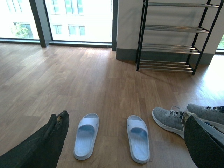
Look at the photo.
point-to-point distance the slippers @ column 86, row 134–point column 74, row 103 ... 26 cm
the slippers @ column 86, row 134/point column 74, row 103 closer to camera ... the slippers @ column 86, row 134
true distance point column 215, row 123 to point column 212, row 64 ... 88 cm
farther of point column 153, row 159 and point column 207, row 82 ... point column 207, row 82
